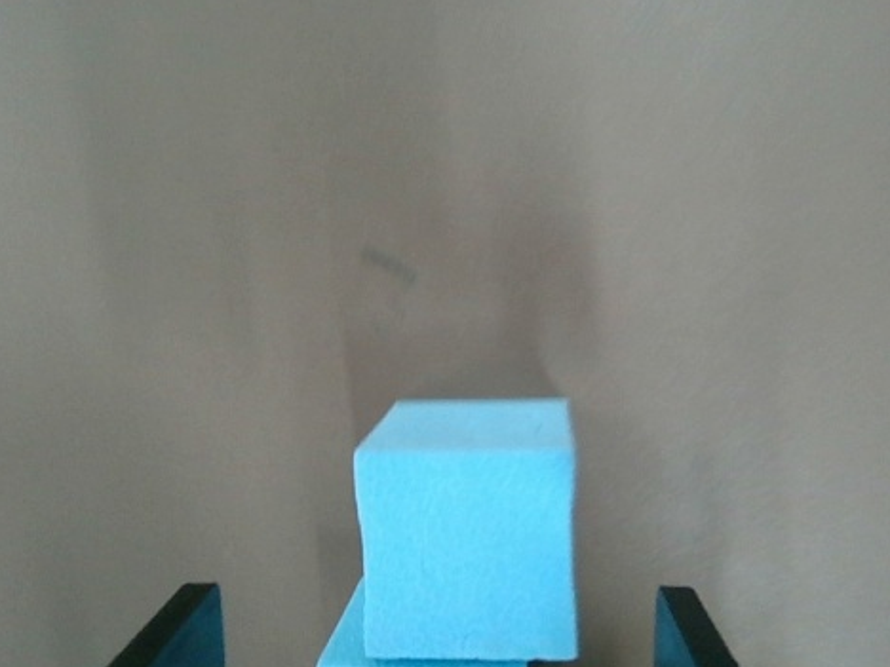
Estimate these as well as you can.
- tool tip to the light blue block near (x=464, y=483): 4.1 cm
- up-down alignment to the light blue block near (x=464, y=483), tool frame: up: 2.4 cm
